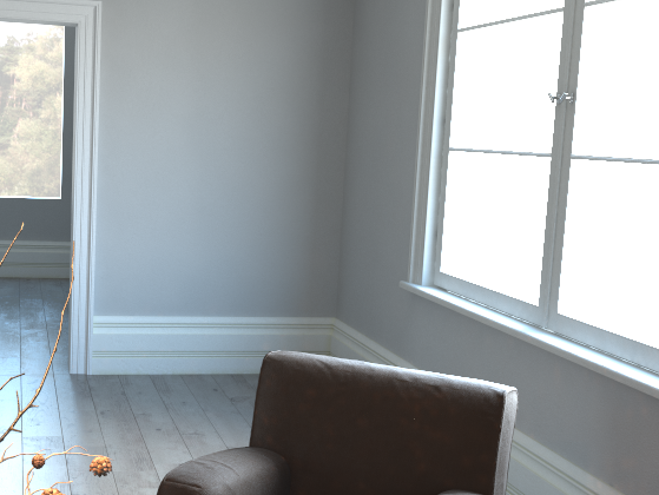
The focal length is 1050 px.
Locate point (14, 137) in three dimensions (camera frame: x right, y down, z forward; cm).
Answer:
(-368, -129, 1203)

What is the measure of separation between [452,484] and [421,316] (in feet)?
7.52

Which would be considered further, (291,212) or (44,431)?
(291,212)

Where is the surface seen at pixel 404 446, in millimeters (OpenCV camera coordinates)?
(221, 584, 3080)

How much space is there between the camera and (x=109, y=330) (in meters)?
6.21

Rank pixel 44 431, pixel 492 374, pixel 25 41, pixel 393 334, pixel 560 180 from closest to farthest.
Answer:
pixel 560 180, pixel 492 374, pixel 44 431, pixel 393 334, pixel 25 41

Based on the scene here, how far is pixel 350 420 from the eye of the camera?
10.3ft

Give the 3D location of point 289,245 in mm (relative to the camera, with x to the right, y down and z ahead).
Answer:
(-251, -11, 6507)

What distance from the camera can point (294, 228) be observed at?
21.3ft

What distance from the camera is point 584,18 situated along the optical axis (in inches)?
156

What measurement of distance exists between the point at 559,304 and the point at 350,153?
102 inches

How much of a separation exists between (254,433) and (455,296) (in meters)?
1.88

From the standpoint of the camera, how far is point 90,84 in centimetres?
602

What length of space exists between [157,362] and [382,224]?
164 centimetres

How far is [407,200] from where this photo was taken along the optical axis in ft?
18.1

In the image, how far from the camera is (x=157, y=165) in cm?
621

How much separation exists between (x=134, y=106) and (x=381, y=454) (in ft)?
11.8

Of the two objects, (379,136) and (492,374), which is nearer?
(492,374)

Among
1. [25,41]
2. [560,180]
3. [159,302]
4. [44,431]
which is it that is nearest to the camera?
[560,180]

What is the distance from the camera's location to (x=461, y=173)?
5.25 m

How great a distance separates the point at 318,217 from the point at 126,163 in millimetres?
1240

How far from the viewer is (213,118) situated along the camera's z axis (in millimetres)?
6281

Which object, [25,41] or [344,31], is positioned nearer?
[344,31]
